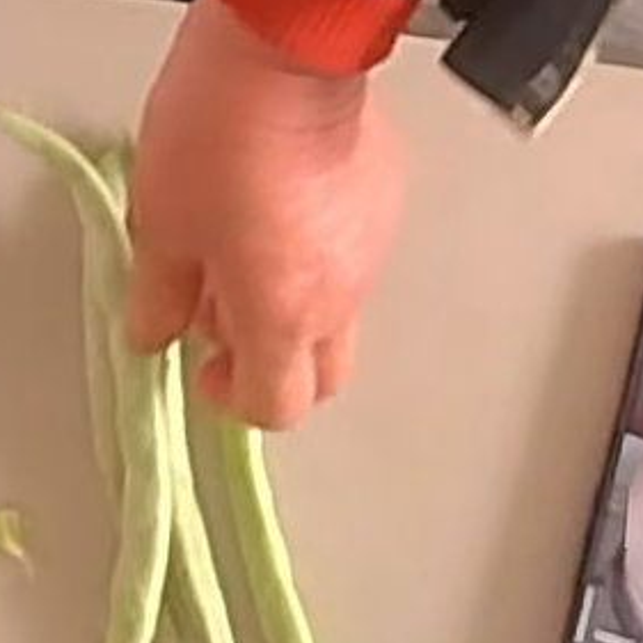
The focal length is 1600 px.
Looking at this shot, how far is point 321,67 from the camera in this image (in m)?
0.394

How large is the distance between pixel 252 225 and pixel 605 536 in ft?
0.542

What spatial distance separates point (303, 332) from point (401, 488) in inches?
4.31

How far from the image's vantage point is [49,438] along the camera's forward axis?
1.676ft

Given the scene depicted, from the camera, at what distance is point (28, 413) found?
20.20 inches

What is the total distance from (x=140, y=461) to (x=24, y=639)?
0.066 metres

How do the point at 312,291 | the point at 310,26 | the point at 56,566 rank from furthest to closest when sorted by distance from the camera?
1. the point at 56,566
2. the point at 312,291
3. the point at 310,26

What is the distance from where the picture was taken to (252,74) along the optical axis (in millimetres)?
396

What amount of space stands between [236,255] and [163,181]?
1.05 inches

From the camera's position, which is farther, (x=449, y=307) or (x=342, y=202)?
(x=449, y=307)

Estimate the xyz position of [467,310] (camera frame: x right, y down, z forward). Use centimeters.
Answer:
(4.9, -0.4, 53.5)

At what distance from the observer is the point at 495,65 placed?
15.35 inches

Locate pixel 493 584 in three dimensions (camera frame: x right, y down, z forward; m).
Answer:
(0.054, 0.084, 0.509)

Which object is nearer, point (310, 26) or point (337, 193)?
point (310, 26)

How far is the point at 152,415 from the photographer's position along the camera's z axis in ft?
1.635

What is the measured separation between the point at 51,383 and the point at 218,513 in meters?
0.069

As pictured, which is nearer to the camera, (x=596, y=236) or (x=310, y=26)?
(x=310, y=26)

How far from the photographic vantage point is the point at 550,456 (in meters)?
0.521

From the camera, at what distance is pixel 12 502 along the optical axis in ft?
1.659

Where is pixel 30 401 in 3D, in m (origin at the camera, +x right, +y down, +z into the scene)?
(-0.093, 0.026, 0.514)

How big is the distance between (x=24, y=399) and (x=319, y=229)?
0.145 m

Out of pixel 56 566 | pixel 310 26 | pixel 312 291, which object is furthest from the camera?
pixel 56 566

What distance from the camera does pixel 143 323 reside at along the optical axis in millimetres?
459
